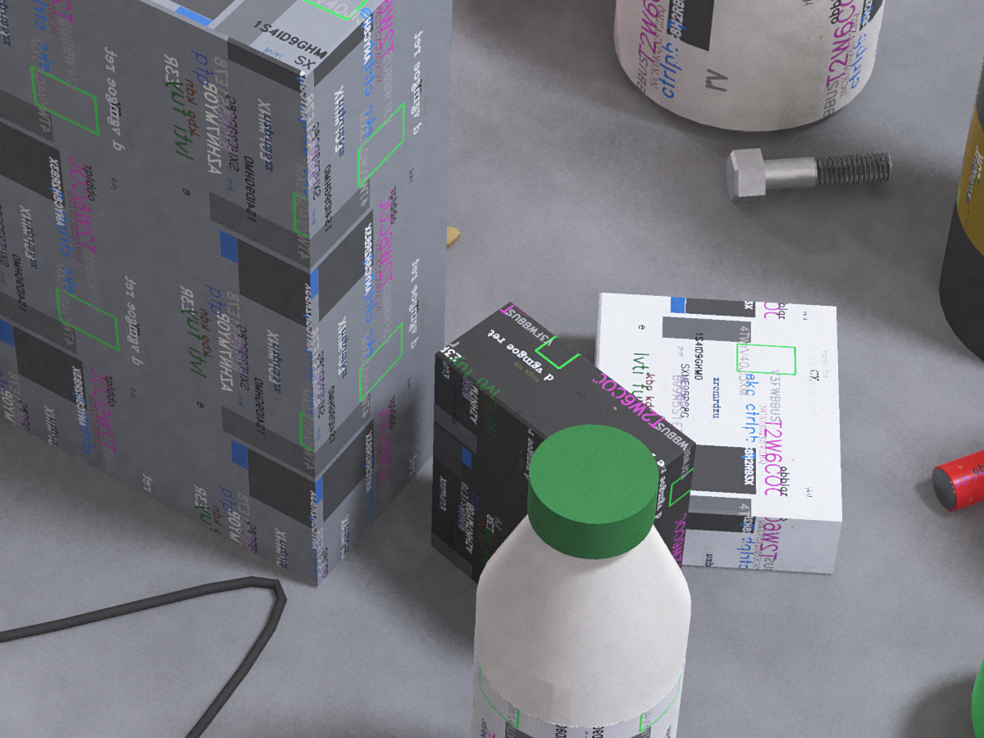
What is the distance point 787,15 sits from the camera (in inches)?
38.05

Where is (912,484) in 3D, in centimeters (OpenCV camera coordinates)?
(12.5, 3.4, 91.1)

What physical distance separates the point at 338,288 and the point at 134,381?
90 millimetres

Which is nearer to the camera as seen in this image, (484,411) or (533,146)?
(484,411)

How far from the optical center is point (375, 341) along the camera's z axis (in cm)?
83.7

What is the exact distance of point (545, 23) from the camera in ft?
3.429

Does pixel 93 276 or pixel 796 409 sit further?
pixel 796 409

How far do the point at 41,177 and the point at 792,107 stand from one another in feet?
0.929

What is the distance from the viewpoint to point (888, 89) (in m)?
1.027

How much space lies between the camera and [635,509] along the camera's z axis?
0.697m

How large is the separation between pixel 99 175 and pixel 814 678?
24.5 centimetres

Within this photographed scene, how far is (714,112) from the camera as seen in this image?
39.36 inches

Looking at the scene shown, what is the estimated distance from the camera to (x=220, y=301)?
31.98 inches

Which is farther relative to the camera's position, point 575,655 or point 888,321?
point 888,321

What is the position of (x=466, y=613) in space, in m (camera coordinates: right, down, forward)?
(-0.007, 0.070, 0.874)

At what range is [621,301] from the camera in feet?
3.028

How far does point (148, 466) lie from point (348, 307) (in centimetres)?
10.8
